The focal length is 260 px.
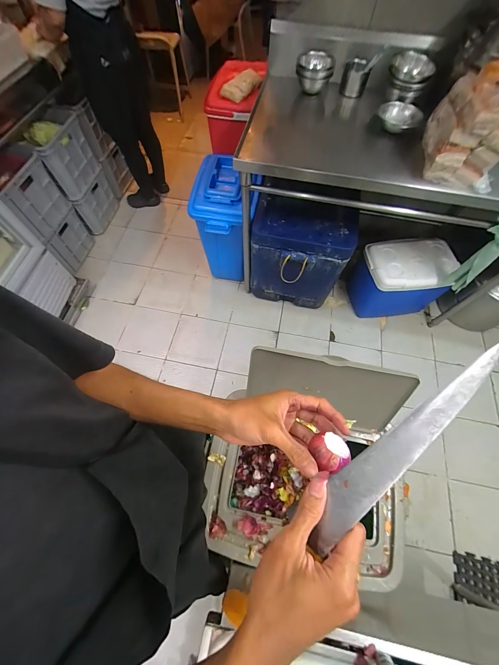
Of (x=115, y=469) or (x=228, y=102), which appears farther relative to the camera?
(x=228, y=102)

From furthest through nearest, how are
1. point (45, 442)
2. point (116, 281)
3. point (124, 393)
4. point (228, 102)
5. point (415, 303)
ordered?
point (116, 281) > point (415, 303) > point (228, 102) > point (124, 393) > point (45, 442)

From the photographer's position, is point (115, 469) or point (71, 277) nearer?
point (115, 469)

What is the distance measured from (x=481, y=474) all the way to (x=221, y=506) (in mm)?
1315

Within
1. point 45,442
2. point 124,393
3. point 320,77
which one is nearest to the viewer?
point 45,442

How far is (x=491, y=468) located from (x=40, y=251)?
2435 mm

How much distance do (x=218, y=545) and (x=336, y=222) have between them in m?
1.193

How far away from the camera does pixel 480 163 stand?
82.2cm

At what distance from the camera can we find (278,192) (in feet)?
3.314

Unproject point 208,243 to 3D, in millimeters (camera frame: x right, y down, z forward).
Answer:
(-209, -452, 1332)

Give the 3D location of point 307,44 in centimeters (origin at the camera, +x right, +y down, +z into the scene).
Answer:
(25.9, -129.2, 117.9)

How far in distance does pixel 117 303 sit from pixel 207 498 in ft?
4.348

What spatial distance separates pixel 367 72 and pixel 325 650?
67.40 inches

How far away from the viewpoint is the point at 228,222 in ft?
3.937

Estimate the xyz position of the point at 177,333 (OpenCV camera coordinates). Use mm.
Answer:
(-419, 4, 1526)

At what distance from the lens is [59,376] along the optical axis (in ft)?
0.762

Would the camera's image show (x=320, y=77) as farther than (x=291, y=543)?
Yes

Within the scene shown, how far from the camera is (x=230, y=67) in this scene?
1.265 m

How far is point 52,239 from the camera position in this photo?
1.504 metres

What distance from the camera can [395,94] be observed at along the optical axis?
100.9 cm

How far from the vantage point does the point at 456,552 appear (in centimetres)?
109.5

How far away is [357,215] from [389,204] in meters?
0.130

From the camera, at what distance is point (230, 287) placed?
1653mm
